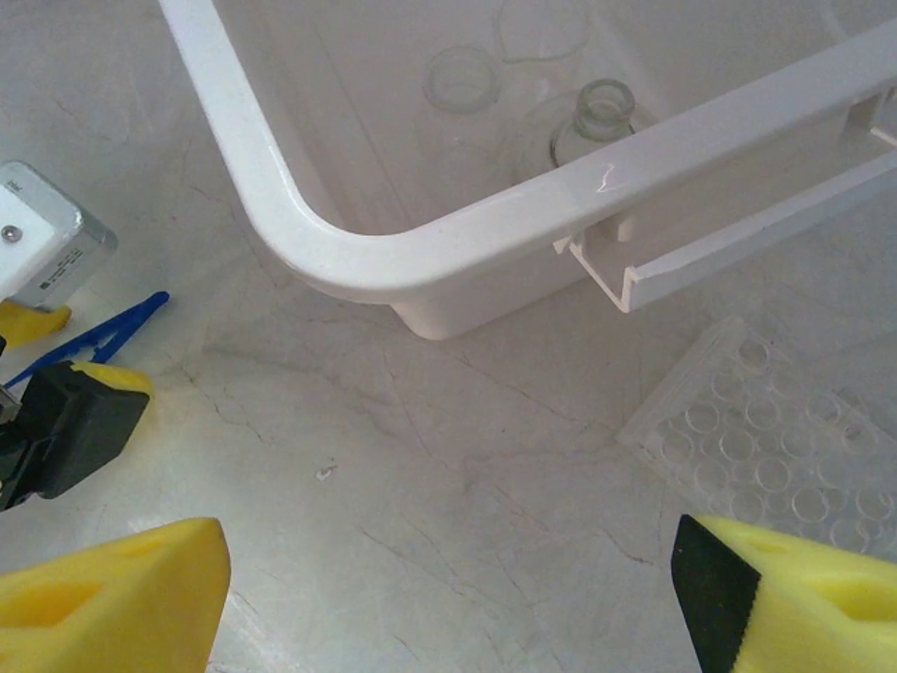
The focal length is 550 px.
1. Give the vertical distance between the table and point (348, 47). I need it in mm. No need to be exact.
0
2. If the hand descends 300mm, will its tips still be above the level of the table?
no
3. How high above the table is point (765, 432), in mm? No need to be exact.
30
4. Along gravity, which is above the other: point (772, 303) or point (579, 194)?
point (579, 194)
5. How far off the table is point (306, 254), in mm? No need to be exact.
171
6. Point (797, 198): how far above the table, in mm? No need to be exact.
168
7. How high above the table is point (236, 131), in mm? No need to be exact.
172
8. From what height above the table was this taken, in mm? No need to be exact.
284
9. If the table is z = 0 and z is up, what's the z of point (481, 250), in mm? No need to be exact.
171
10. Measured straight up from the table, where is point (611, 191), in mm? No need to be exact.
171
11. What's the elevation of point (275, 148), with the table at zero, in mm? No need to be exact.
172
